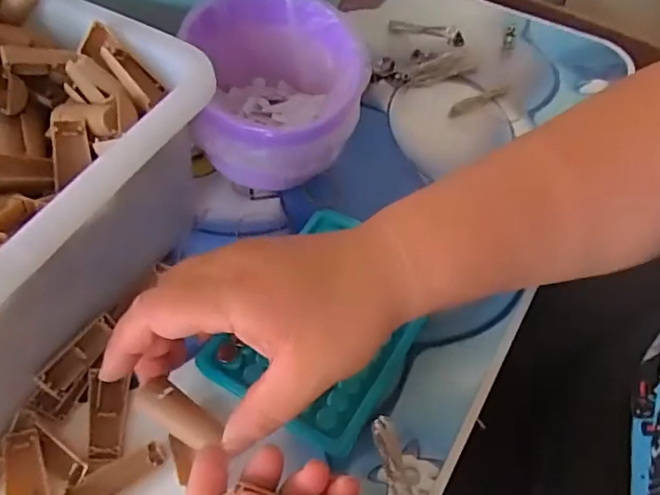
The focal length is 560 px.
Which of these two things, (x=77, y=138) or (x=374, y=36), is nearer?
(x=77, y=138)

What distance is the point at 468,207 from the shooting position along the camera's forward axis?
0.269m

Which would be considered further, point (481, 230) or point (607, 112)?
point (607, 112)

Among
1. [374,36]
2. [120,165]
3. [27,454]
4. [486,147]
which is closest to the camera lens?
[120,165]

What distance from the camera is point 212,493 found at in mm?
236

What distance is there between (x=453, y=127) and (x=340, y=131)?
0.462ft

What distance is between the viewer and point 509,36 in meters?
0.488

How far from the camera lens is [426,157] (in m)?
0.429

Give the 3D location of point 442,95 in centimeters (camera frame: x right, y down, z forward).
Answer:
(9.3, -12.4, 46.9)

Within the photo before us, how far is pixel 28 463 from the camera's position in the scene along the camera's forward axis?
28.7 cm

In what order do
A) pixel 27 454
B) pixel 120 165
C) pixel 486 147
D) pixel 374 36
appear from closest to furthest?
pixel 120 165
pixel 27 454
pixel 486 147
pixel 374 36

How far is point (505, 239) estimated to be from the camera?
0.885ft

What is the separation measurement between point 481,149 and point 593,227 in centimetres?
17.9

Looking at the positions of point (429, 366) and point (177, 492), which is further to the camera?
point (429, 366)

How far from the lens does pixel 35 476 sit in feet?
0.936

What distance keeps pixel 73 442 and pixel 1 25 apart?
0.237 metres

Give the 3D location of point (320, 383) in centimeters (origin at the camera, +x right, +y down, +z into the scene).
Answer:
(-0.4, 6.0, 24.4)

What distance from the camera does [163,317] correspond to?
23.3 cm

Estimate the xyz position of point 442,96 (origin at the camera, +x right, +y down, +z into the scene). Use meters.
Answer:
(0.092, -0.123, 0.468)

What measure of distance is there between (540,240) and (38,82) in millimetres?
291

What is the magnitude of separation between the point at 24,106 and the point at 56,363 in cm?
14.6

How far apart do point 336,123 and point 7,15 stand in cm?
19.6

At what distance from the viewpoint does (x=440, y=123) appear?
0.452 m
